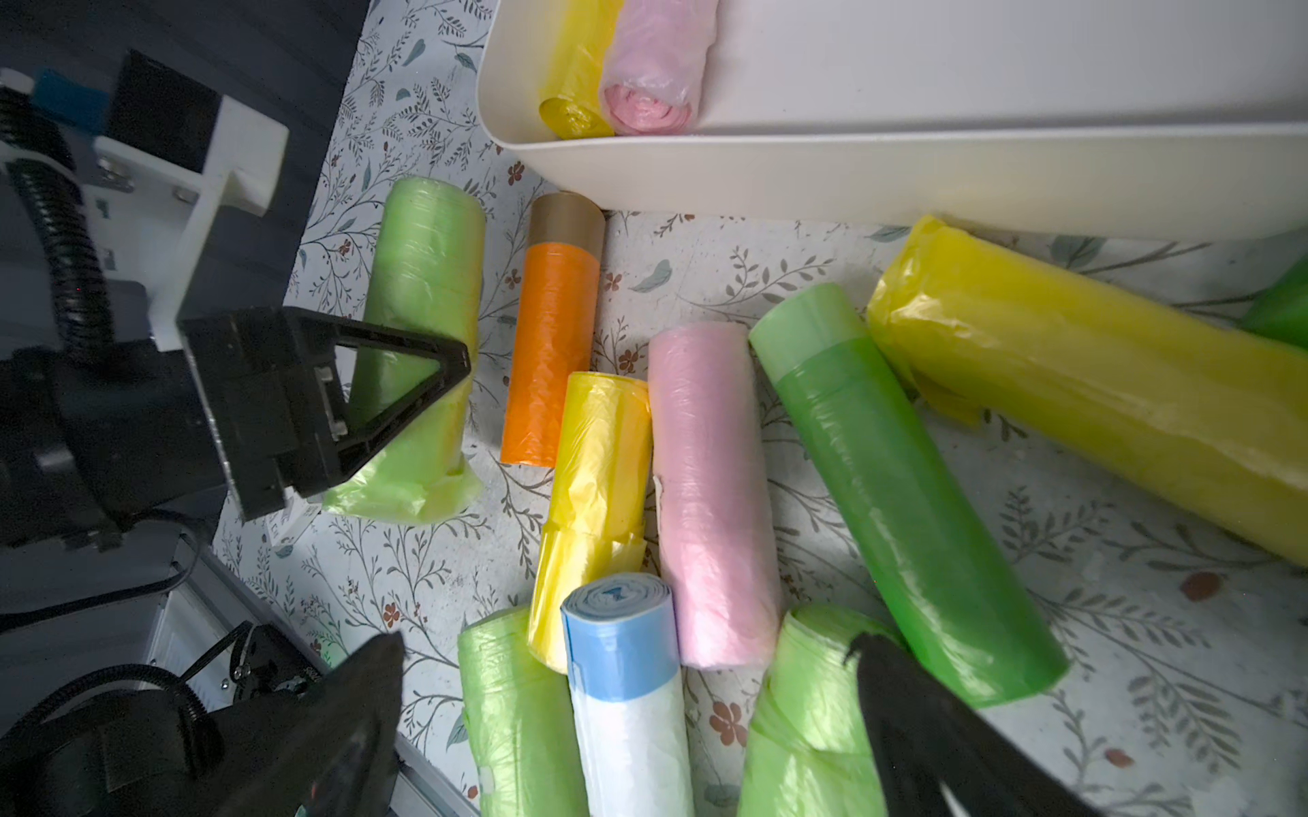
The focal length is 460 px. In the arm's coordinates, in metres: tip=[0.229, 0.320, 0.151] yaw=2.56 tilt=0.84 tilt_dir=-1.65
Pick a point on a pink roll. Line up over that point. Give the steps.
Pink roll: pixel (707, 495)
Going straight down, the gripper lands at: (754, 600)
Offset right in the image: about -0.016 m
Offset up in the image: about 0.037 m
Image right, in the arm's axes = (cos(yaw), sin(yaw)) = (cos(2.56), sin(2.56)) = (-0.836, 0.549)
Image up, in the arm's axes = (-sin(yaw), cos(yaw)) = (-0.549, -0.836)
Move = offset right * image right + offset up * image up = -0.016 * (-0.836, 0.549) + 0.037 * (-0.549, -0.836) = (-0.007, -0.040) m
Target = tip + move = (0.229, 0.320) + (-0.007, -0.040) = (0.222, 0.280) m
Length of the move = sqrt((-0.007)^2 + (-0.040)^2) = 0.041 m
Lined up before the move (within 0.02 m)? 0.041 >= 0.02, so no
